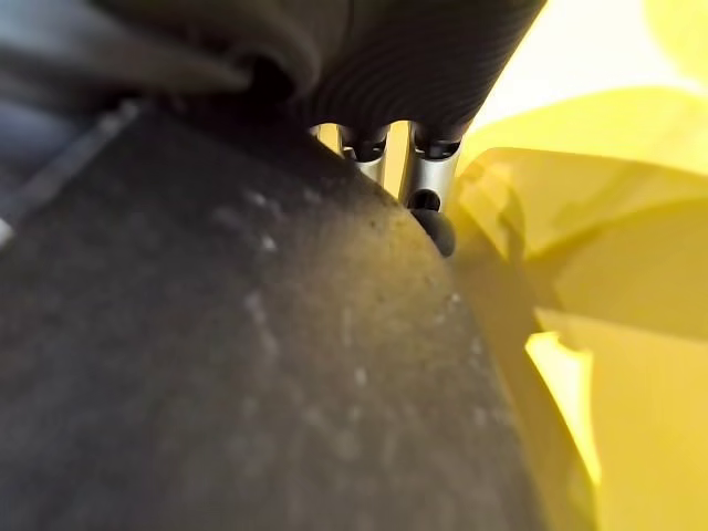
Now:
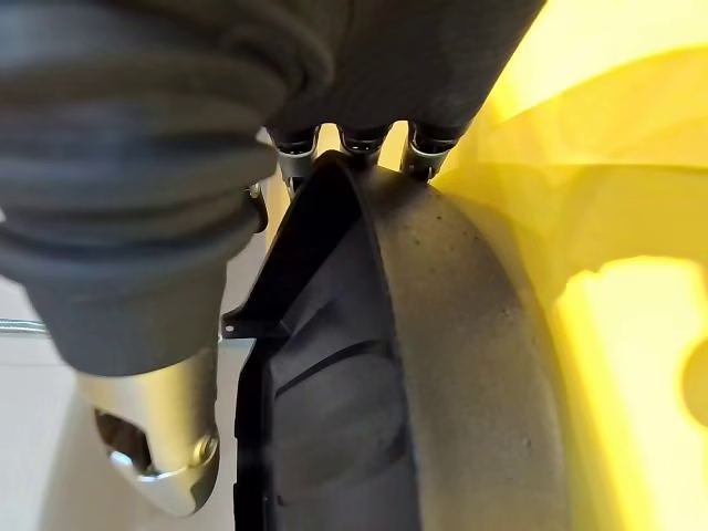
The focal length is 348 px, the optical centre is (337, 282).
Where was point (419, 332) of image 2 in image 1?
moved
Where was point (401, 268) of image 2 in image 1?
moved
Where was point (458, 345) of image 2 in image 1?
moved
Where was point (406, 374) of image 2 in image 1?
moved
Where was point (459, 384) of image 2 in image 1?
moved
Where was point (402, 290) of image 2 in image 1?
moved
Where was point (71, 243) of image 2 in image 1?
moved
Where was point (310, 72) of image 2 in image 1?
on the gripper
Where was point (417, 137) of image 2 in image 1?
on the gripper
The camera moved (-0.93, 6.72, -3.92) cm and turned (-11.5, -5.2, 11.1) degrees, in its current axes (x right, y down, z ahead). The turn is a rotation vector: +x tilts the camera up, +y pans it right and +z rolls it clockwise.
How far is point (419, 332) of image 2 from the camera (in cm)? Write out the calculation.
Same point in image 1: it moved, so can't triangulate
Depth by eye ≈ 7.0 cm
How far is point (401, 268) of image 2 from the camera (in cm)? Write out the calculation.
Same point in image 1: it moved, so can't triangulate
Depth by eye ≈ 7.7 cm
